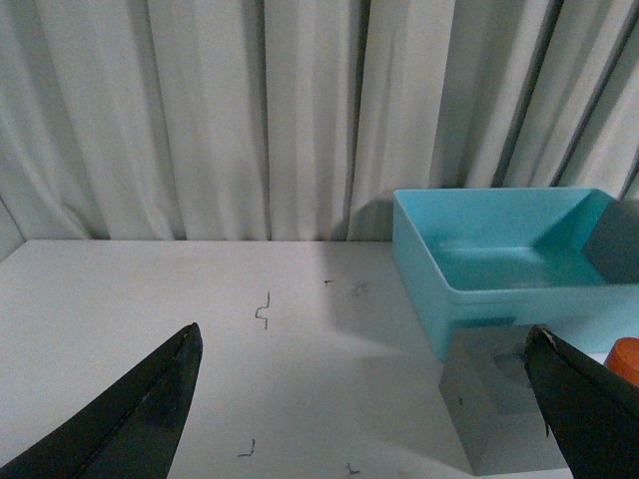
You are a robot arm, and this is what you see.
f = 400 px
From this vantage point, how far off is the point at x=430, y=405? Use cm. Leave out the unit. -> 38.0
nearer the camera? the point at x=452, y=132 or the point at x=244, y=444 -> point at x=244, y=444
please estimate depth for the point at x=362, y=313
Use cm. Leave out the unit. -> 49.2
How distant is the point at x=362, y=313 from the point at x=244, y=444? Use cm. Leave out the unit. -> 20.9
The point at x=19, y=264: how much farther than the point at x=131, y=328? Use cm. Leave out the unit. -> 9.8
